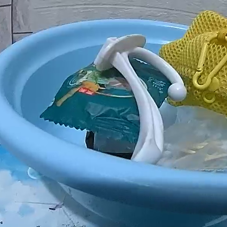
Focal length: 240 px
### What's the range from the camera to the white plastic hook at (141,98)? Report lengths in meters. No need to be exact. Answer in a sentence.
From the lens, the white plastic hook at (141,98) is about 0.10 meters away.

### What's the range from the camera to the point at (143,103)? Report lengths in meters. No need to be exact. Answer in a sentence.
From the lens, the point at (143,103) is about 0.10 meters away.

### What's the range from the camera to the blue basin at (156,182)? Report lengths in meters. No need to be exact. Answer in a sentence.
From the lens, the blue basin at (156,182) is about 0.06 meters away.

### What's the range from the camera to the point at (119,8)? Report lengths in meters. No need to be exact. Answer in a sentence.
From the lens, the point at (119,8) is about 0.61 meters away.

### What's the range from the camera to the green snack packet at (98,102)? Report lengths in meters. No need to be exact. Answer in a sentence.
From the lens, the green snack packet at (98,102) is about 0.10 meters away.

